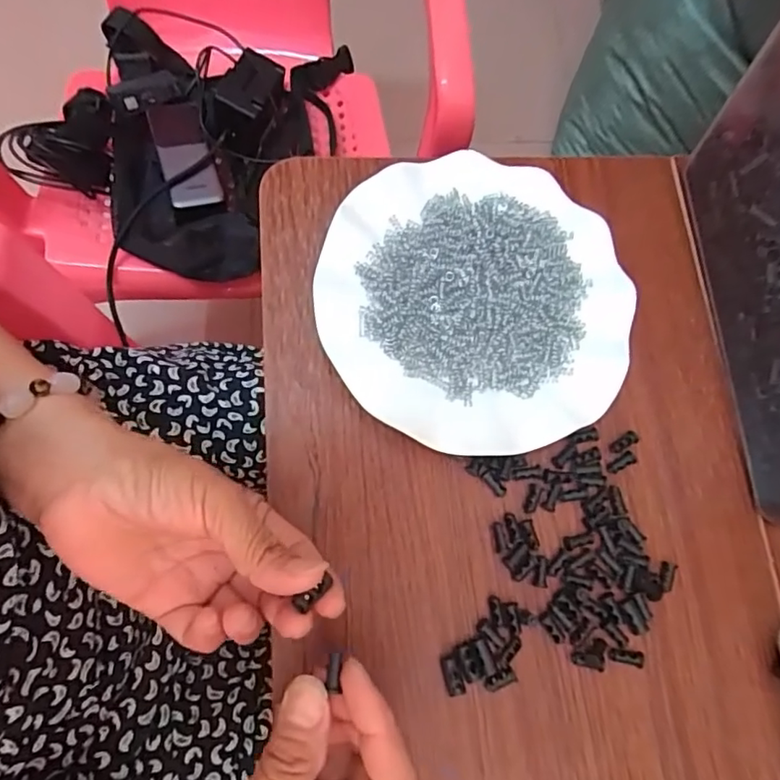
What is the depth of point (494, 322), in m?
0.324
